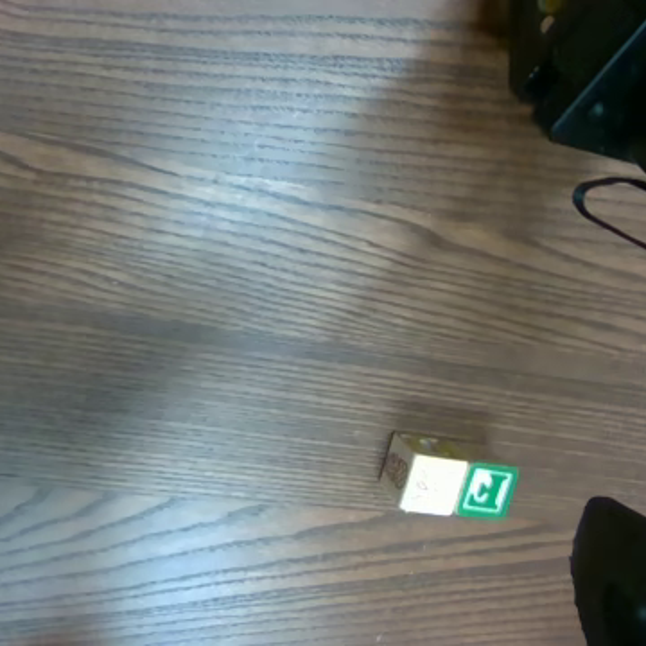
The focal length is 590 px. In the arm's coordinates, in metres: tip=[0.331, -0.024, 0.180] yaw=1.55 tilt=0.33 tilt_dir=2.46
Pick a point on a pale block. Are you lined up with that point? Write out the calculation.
Pale block: pixel (424, 483)
Spot straight below the gripper: (176, 317)
Offset right in the picture ≈ 0.118 m
Offset up in the picture ≈ -0.083 m
Picture right, in the arm's axes = (cos(yaw), sin(yaw)) = (cos(1.55), sin(1.55)) = (0.021, 1.000)
Picture up, in the arm's axes = (-sin(yaw), cos(yaw)) = (-1.000, 0.021)
Move = offset right × picture right + offset up × picture up = 0.118 × (0.021, 1.000) + (-0.083) × (-1.000, 0.021) = (0.085, 0.116) m
Target = tip + move = (0.331, -0.024) + (0.085, 0.116) = (0.416, 0.092) m
Distance to move = √(0.085² + 0.116²) = 0.144 m
Lined up (within 0.02 m)? 0.144 ≥ 0.02, so no
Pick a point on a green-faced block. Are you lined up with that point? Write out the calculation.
Green-faced block: pixel (487, 488)
Spot straight below the gripper: (176, 317)
Offset right in the picture ≈ 0.154 m
Offset up in the picture ≈ -0.089 m
Picture right, in the arm's axes = (cos(yaw), sin(yaw)) = (cos(1.55), sin(1.55)) = (0.021, 1.000)
Picture up, in the arm's axes = (-sin(yaw), cos(yaw)) = (-1.000, 0.021)
Move = offset right × picture right + offset up × picture up = 0.154 × (0.021, 1.000) + (-0.089) × (-1.000, 0.021) = (0.092, 0.152) m
Target = tip + move = (0.331, -0.024) + (0.092, 0.152) = (0.423, 0.128) m
Distance to move = √(0.092² + 0.152²) = 0.178 m
Lined up (within 0.02 m)? 0.178 ≥ 0.02, so no
